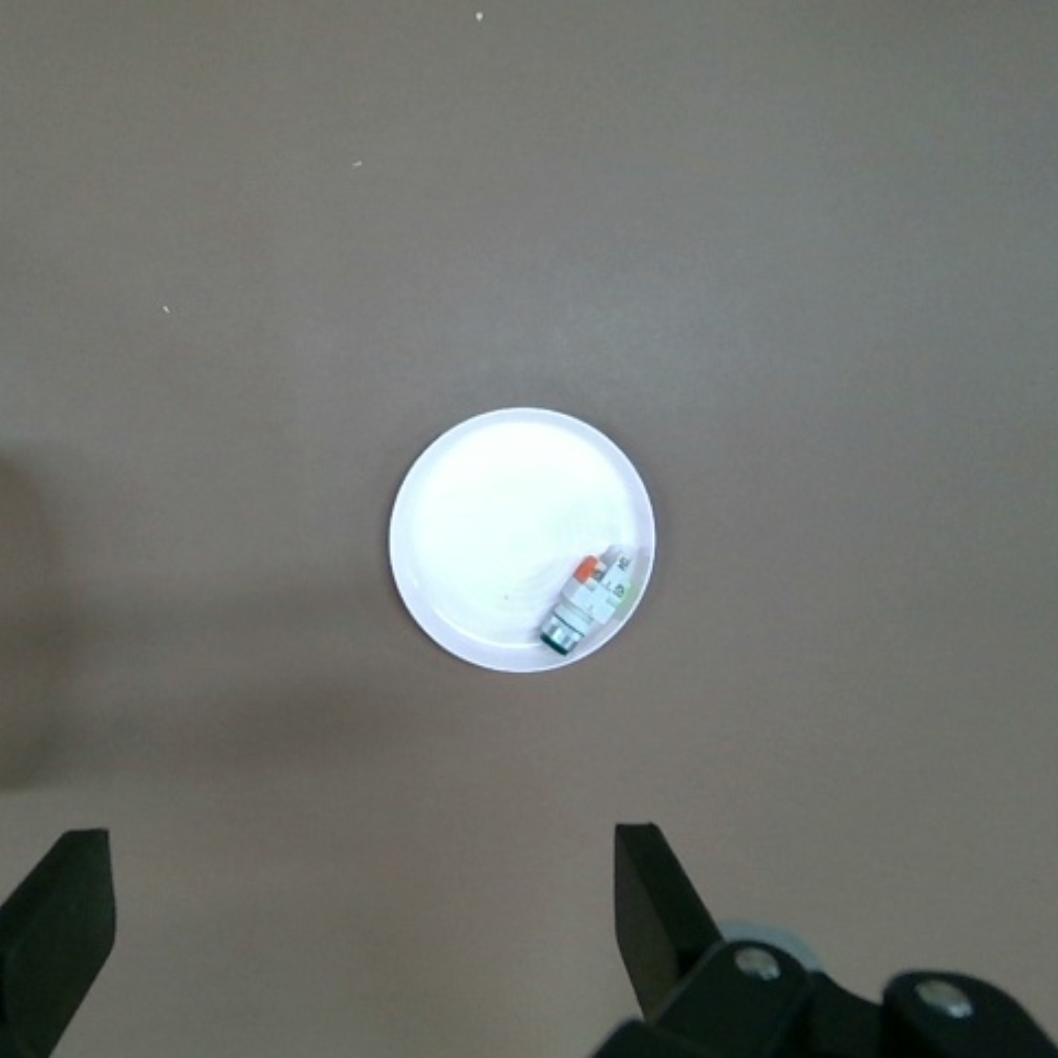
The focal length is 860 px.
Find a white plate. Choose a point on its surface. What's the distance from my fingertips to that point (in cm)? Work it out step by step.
Where the fingertips would meet: pixel (363, 843), depth ≈ 16.4 cm
White plate: pixel (525, 490), depth ≈ 60.3 cm
Ahead = object depth - fingertip depth = 60.3 - 16.4 = 43.9 cm
Right of the fingertips ≈ 8.6 cm
Down from the fingertips ≈ -8.9 cm
Total distance = √(ahead² + right² + down²) = √(43.9² + 8.6² + (-8.9)²) = 45.6 cm
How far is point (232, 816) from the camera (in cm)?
62.8
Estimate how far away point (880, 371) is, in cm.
59.7
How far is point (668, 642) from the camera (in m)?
0.614
